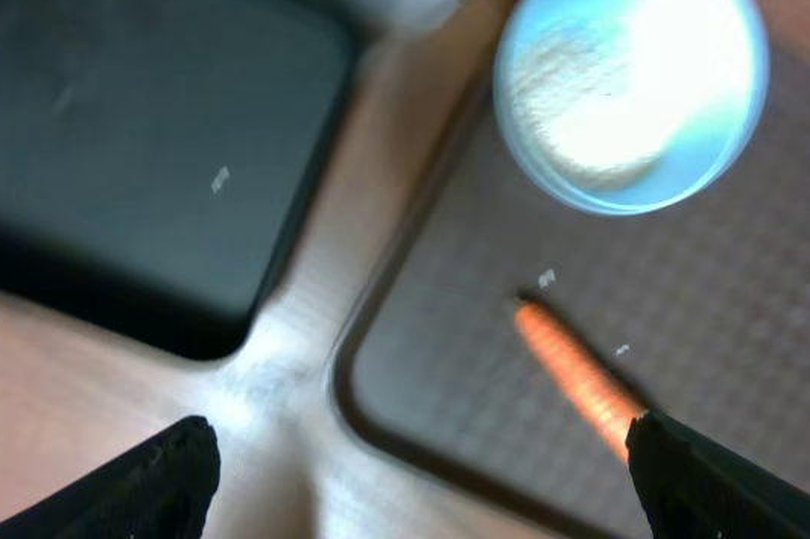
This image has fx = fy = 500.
The remaining forward travel before the fingers are even with the matte black tray seen at <731, 290> is 18 centimetres.
